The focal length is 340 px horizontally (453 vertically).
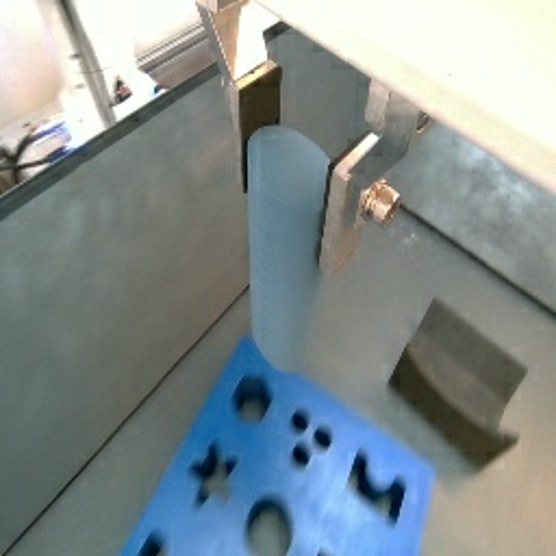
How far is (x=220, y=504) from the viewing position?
32.1cm

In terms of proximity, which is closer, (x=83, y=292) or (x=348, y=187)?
(x=348, y=187)

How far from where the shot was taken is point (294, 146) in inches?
5.53

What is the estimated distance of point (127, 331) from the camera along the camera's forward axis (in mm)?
402

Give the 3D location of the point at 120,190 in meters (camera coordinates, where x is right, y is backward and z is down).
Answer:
(-0.176, -0.395, -0.079)

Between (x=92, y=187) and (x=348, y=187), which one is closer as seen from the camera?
(x=348, y=187)

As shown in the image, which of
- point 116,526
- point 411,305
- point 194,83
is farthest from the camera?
point 411,305

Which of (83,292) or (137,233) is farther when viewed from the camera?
(137,233)

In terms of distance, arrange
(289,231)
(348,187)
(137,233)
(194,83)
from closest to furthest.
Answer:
(348,187) < (289,231) < (137,233) < (194,83)

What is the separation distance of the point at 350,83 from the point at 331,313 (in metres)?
0.321

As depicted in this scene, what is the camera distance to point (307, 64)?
0.543m

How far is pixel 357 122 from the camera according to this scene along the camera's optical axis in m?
0.614

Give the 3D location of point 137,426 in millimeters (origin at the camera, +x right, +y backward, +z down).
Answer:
(-160, -405, 131)

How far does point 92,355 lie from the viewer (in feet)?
1.250

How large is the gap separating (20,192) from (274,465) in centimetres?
33.4

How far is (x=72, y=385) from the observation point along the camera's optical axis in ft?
1.215

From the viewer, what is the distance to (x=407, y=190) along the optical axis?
0.569 metres

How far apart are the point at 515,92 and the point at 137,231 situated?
0.402m

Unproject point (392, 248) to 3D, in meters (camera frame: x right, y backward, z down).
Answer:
(0.191, -0.538, -0.038)

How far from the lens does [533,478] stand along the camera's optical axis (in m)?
0.378

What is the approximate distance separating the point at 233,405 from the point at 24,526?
233 mm

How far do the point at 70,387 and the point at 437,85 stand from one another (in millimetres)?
411
